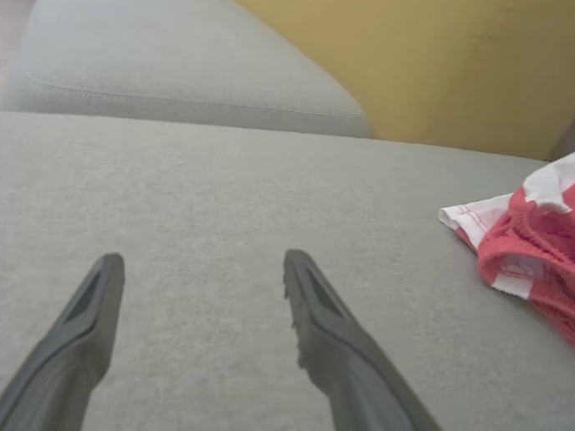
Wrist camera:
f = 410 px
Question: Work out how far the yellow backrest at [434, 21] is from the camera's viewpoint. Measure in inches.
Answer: 25.7

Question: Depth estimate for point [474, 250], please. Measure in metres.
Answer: 0.302

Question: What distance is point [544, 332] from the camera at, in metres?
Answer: 0.262

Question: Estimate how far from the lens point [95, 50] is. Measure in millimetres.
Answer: 523

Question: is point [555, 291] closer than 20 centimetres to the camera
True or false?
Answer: false

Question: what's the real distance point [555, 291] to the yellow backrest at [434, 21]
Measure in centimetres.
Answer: 50.9

